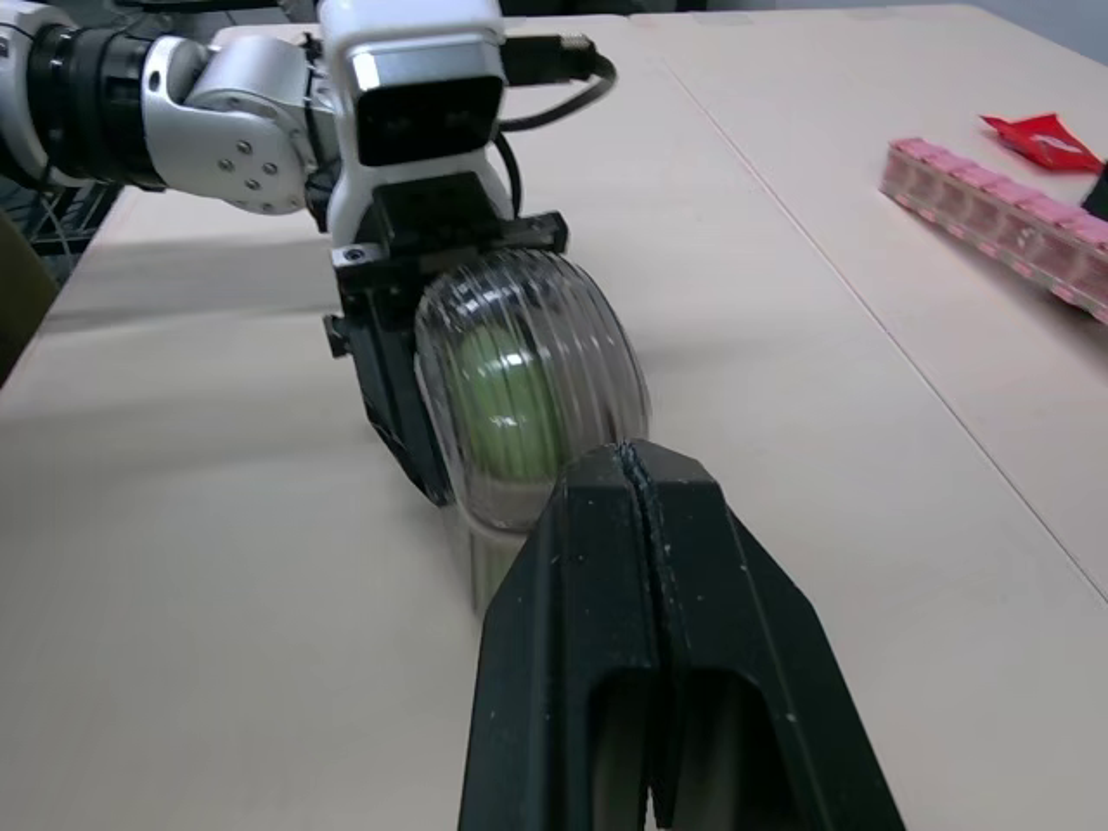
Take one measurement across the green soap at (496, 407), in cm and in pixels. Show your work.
Physical size: about 1.9 cm
Endpoints: (459, 419), (548, 392)
Size in the image = sqrt((548 - 459)^2 + (419 - 392)^2) = 93 px
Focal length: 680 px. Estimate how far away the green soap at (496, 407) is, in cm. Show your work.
Depth = focal length * physical size / size in the image = 680 * 1.9 / 93 = 13.9 cm
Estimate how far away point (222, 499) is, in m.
0.230
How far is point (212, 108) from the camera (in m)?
0.247
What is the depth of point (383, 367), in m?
0.192
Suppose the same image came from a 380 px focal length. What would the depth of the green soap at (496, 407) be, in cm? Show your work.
Depth = focal length * physical size / size in the image = 380 * 1.9 / 93 = 7.8 cm
